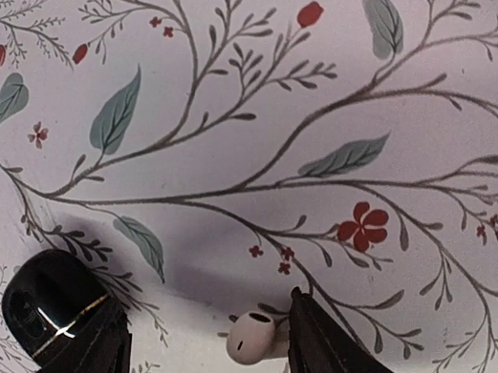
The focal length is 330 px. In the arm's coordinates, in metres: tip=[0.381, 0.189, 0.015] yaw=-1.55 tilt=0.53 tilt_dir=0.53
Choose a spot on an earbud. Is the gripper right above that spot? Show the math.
Earbud: pixel (252, 342)
Where the gripper would land: (215, 300)
Error right in the picture ≈ 0.014 m
Error up in the picture ≈ -0.010 m
Picture right, in the arm's axes = (cos(yaw), sin(yaw)) = (cos(-1.55), sin(-1.55)) = (0.021, -1.000)
Picture up, in the arm's axes = (-sin(yaw), cos(yaw)) = (1.000, 0.021)
Move = error right × picture right + error up × picture up = 0.014 × (0.021, -1.000) + (-0.010) × (1.000, 0.021) = (-0.010, -0.014) m
New position = tip + move = (0.381, 0.189) + (-0.010, -0.014) = (0.371, 0.175) m
Length of the move = √((-0.010)² + (-0.014)²) = 0.017 m
Lined up (within 0.02 m)? 0.017 < 0.02, so yes
